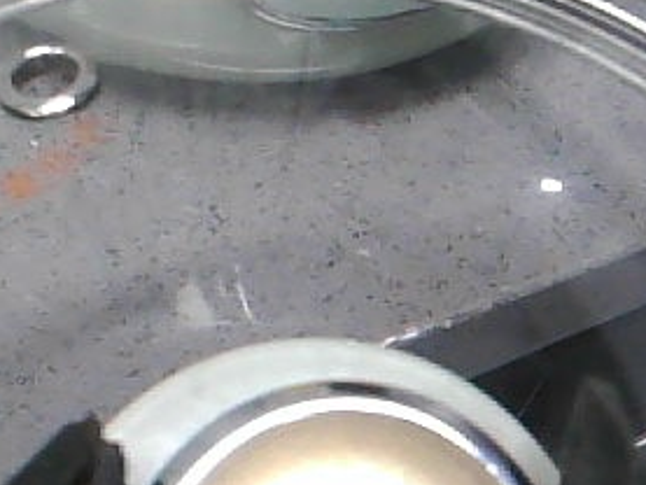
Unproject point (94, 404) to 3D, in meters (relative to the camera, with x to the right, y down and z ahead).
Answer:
(-0.060, 0.043, 0.303)

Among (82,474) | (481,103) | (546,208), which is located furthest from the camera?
(481,103)

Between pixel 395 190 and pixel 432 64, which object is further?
pixel 432 64

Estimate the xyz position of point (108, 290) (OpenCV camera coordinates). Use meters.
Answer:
(-0.060, 0.014, 0.325)

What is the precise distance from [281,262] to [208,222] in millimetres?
26

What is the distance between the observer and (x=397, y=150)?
1.189ft

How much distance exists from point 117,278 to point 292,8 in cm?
9.1

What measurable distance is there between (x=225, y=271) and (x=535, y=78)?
12.5cm

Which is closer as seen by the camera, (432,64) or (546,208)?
(546,208)

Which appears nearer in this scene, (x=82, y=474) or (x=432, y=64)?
(x=82, y=474)

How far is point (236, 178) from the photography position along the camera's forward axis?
0.352 meters

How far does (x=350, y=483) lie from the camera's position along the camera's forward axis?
109mm

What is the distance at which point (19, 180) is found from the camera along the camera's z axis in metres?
0.347

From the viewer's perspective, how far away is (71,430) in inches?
4.42

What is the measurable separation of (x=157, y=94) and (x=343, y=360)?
25.5cm

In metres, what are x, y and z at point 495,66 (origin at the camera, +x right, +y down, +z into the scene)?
(0.058, -0.059, 0.381)

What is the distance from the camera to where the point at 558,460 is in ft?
0.950

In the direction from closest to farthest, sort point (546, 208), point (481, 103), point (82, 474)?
point (82, 474) < point (546, 208) < point (481, 103)

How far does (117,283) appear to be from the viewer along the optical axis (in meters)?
0.327

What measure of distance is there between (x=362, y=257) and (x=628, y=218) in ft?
0.275

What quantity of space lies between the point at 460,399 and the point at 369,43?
9.38 inches

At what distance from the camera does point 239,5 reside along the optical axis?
1.020ft

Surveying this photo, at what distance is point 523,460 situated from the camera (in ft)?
0.378
